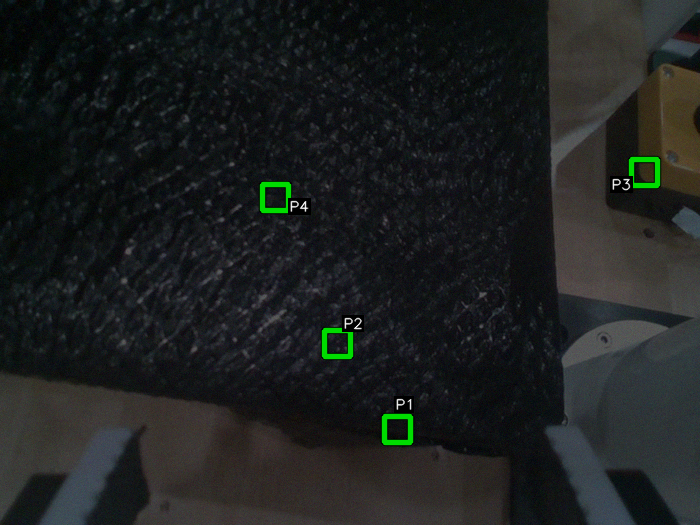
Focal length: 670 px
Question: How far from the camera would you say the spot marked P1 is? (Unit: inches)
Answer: roughly 9 in

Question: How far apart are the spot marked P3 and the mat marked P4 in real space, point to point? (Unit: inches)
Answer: roughly 9 in

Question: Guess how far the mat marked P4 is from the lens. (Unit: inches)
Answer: roughly 10 in

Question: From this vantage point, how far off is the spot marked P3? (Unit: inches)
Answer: roughly 15 in

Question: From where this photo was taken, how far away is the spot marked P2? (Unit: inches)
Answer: roughly 10 in

